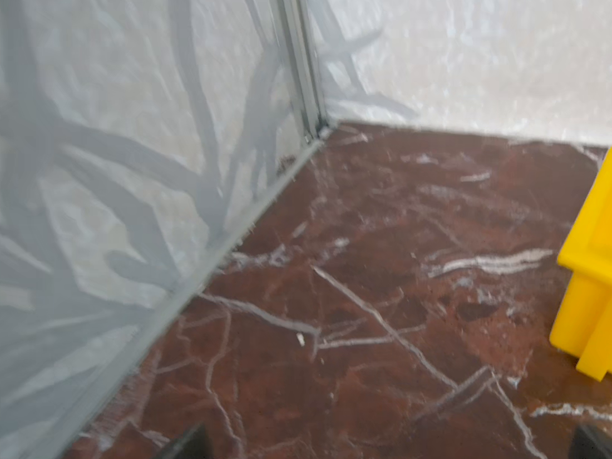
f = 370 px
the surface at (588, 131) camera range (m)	0.37
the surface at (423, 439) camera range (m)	0.19
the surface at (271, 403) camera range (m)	0.23
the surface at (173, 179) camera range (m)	0.38
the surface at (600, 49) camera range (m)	0.32
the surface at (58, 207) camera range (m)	0.30
